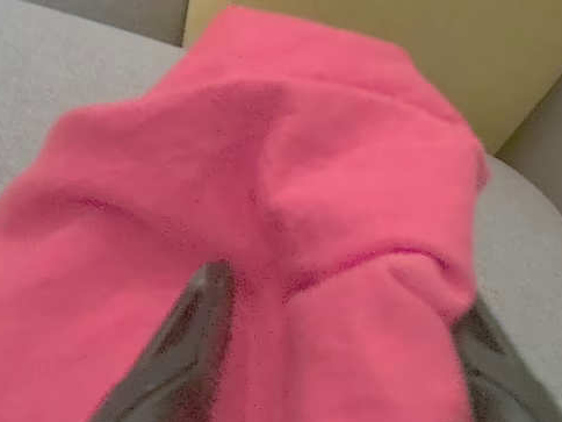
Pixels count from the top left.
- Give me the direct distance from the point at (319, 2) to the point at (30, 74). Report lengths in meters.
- Around 0.218 meters, point to point.
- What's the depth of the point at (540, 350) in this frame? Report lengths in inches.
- I'd estimate 10.8 inches.
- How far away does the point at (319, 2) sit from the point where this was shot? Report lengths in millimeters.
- Around 412 millimeters.
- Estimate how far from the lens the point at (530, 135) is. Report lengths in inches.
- Around 20.1 inches.
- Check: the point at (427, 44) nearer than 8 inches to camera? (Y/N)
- N
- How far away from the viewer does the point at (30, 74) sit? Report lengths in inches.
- I'd say 10.7 inches.
